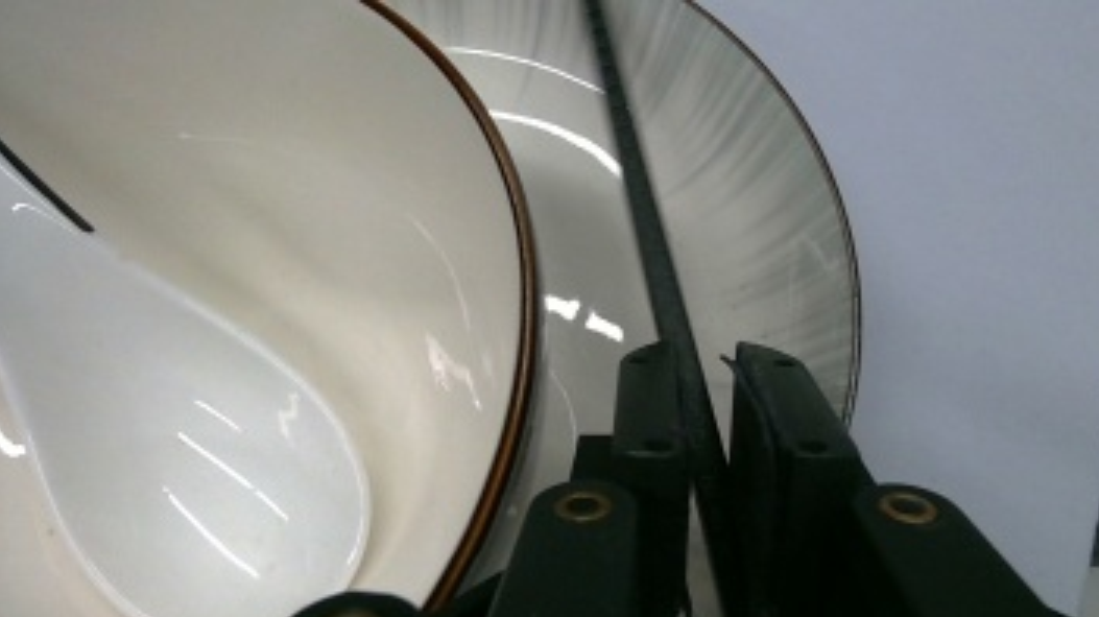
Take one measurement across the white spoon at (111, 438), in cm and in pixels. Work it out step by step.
Physical span ≈ 3.7 cm
Edge pixels: (57, 514), (204, 311)
Span in pixels = sqrt((204 - 57)^2 + (514 - 311)^2) = 251 px
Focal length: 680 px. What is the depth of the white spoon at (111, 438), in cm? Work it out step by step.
Distance from the camera = focal length * physical span / span in pixels = 680 * 3.7 / 251 = 10.0 cm
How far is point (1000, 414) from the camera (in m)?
0.149
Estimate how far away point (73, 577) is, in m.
0.111
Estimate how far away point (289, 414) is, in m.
0.111
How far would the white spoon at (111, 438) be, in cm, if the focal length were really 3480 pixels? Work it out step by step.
Distance from the camera = focal length * physical span / span in pixels = 3480 * 3.7 / 251 = 51.3 cm
